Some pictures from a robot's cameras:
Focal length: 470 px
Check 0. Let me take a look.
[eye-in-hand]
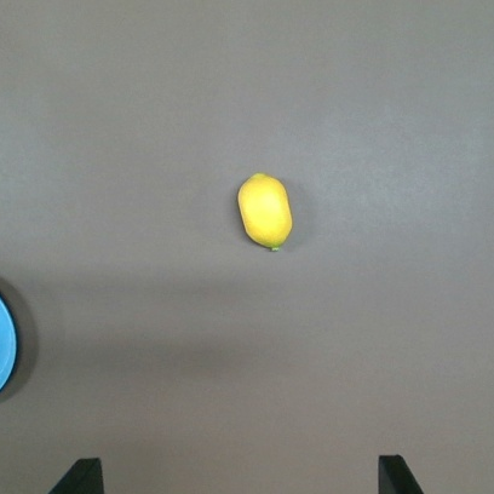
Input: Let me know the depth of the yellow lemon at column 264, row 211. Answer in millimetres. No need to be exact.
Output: 542 millimetres
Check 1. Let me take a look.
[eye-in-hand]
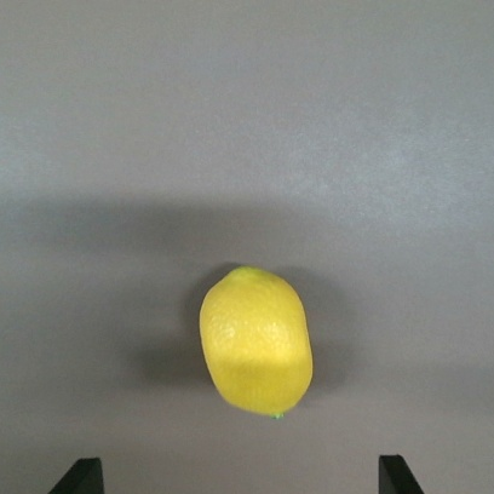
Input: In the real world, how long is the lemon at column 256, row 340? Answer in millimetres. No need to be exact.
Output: 84 millimetres
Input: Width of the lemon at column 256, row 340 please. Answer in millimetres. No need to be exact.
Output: 60 millimetres
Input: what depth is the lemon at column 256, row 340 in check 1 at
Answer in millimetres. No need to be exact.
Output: 245 millimetres
